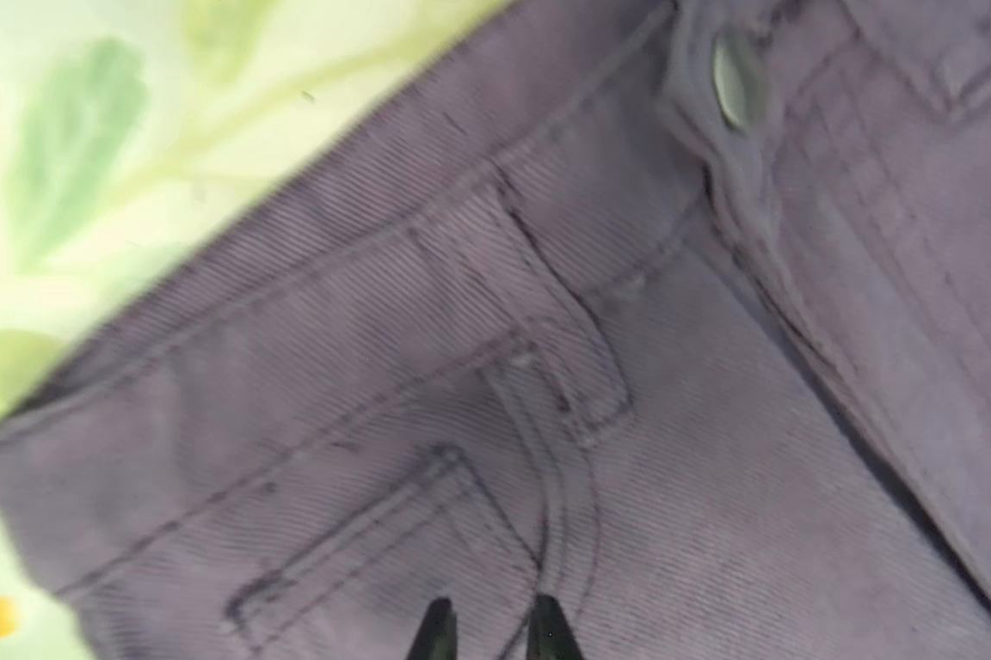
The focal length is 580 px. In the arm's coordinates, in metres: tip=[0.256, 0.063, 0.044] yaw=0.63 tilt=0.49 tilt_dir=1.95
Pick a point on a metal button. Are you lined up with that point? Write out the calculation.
Metal button: at (738, 79)
Where the gripper would land: (482, 522)
Gap right in the image ≈ 0.045 m
Gap up in the image ≈ 0.082 m
Image right, in the arm's axes = (cos(yaw), sin(yaw)) = (cos(0.63), sin(0.63)) = (0.808, 0.589)
Image up, in the arm's axes = (-sin(yaw), cos(yaw)) = (-0.589, 0.808)
Move = gap right · image right + gap up · image up = 0.045 · (0.808, 0.589) + 0.082 · (-0.589, 0.808) = (-0.012, 0.093) m
Target = tip + move = (0.256, 0.063) + (-0.012, 0.093) = (0.244, 0.156) m
Distance to move = √((-0.012)² + 0.093²) = 0.094 m
Lined up (within 0.02 m)? 0.094 ≥ 0.02, so no
